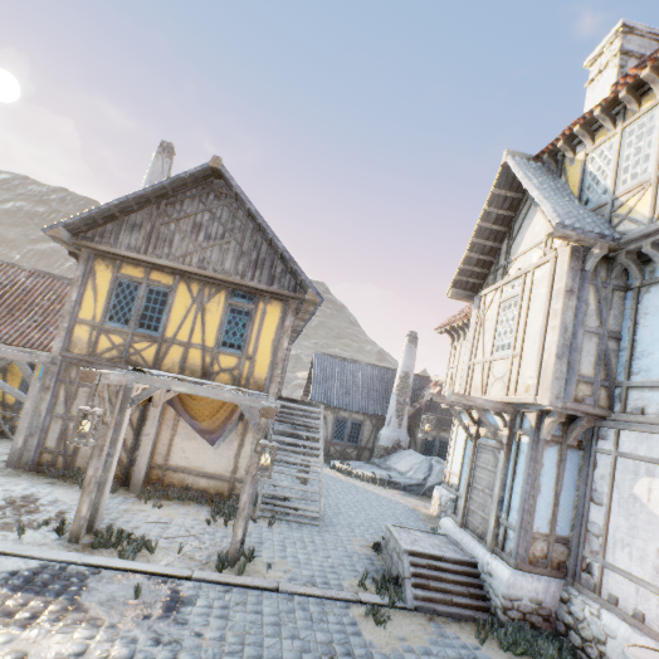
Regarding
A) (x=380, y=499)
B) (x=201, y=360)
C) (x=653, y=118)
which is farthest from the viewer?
(x=380, y=499)

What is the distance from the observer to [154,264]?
36.5 ft

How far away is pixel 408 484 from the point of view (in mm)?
17904

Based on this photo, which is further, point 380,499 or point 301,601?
point 380,499

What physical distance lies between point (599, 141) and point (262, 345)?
9.01 metres

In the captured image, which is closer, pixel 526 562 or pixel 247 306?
pixel 526 562

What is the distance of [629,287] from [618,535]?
4.29 m

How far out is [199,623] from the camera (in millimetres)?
5231

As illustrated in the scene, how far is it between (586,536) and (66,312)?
1275 centimetres

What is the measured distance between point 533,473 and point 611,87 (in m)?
7.31

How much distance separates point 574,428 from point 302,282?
285 inches

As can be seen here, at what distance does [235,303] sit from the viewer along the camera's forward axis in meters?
11.4

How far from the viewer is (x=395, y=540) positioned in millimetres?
8230

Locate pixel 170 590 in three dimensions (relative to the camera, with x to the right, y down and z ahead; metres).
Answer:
(-2.41, 3.96, 5.88)

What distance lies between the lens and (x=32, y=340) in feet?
42.9

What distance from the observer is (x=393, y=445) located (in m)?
21.4

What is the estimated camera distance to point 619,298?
24.3 ft

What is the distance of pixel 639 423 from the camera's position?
21.1 ft

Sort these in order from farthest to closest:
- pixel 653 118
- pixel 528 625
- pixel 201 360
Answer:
pixel 201 360
pixel 653 118
pixel 528 625

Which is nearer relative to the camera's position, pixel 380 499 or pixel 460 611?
pixel 460 611

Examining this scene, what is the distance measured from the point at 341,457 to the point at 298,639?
17.0 m

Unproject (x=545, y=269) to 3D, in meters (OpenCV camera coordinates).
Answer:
(4.34, -1.18, 8.19)

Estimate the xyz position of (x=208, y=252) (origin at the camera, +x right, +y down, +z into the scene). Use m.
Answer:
(-3.36, -2.10, 11.24)
